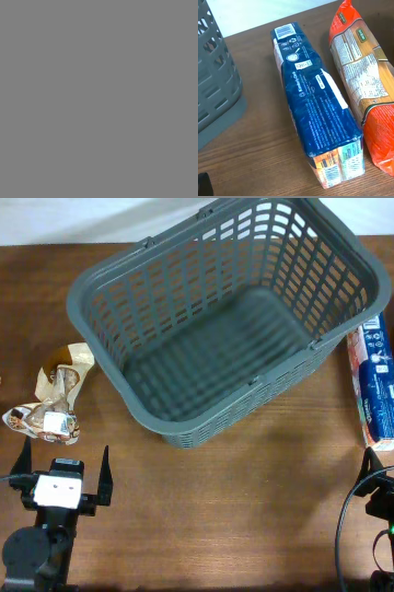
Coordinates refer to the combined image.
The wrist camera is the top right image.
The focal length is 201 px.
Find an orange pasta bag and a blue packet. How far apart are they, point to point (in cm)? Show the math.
Orange pasta bag: at (376, 99), depth ≈ 22.6 cm
Blue packet: at (315, 111), depth ≈ 20.4 cm
Offset in the image plane ≈ 7.0 cm
Depth offset = 22.6 − 20.4 = 2.2 cm
Distance = √(offset in the image plane² + depth offset²) = √(7.0² + 2.2²) = 7.3 cm
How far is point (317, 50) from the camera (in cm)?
41.9
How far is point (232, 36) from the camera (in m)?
0.556
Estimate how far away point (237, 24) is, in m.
0.545
